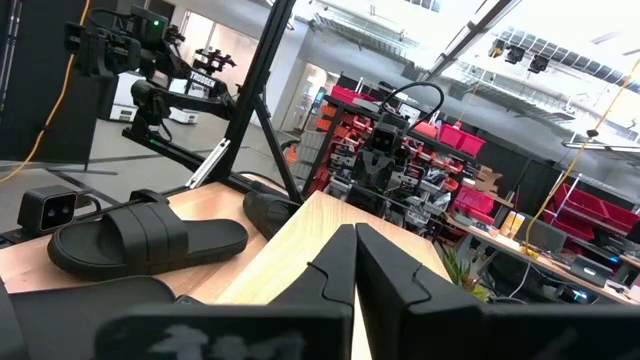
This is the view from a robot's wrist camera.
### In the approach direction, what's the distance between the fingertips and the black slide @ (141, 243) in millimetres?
229mm

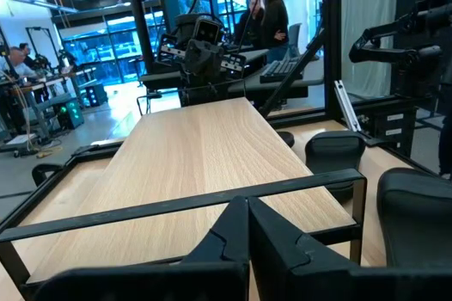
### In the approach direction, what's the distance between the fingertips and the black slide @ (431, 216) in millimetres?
174mm

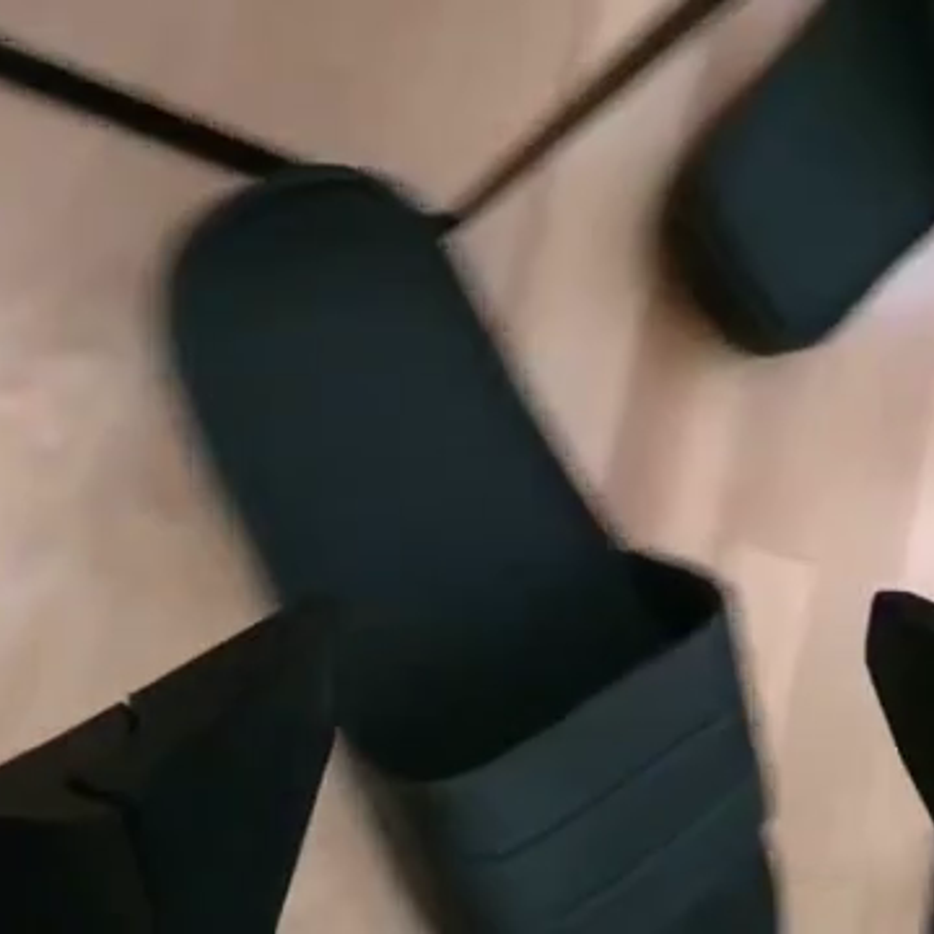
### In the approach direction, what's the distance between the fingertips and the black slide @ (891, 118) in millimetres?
225mm

